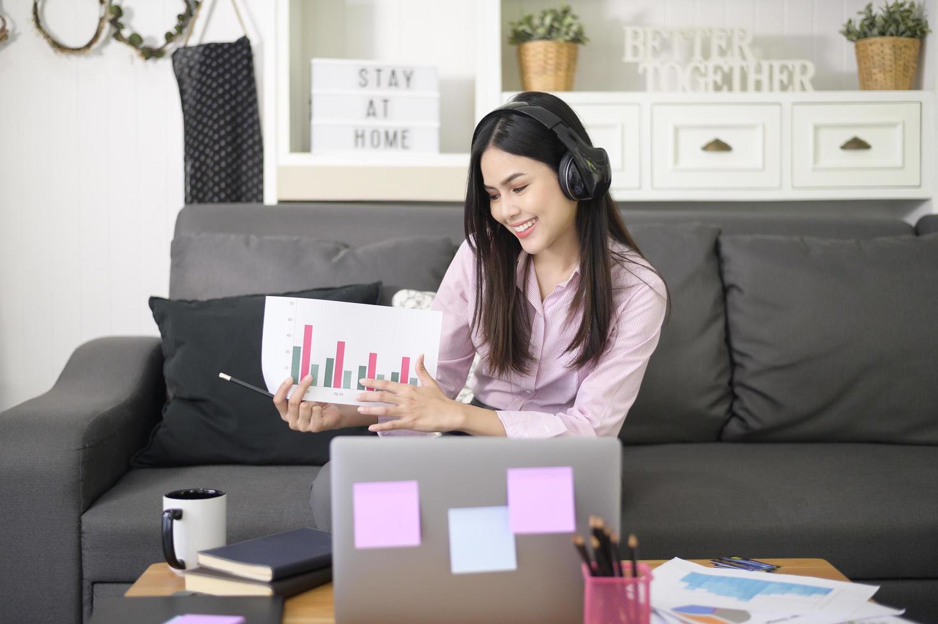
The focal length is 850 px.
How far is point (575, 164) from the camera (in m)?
1.350
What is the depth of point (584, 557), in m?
0.800
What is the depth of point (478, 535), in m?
0.835
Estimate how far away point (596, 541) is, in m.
0.796
